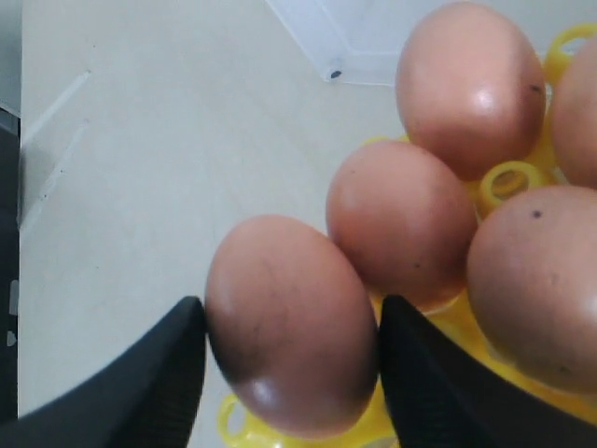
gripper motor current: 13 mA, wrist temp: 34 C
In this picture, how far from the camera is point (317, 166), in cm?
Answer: Maybe 23.7 centimeters.
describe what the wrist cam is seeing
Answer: A gripper's two dark fingers are around a brown egg, next to more eggs sitting in a yellow holder on a pale surface.
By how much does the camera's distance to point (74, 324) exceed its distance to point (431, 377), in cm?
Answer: Around 20.6 centimeters deeper.
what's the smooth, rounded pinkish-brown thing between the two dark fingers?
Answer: a brown egg
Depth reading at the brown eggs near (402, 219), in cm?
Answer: It's about 12.0 centimeters away.
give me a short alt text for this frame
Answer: Gripper at a brown egg beside a yellow egg holder
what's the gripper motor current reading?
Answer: The gripper motor current is 13 mA.
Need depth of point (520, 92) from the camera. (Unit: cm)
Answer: It's 13.0 centimeters away.
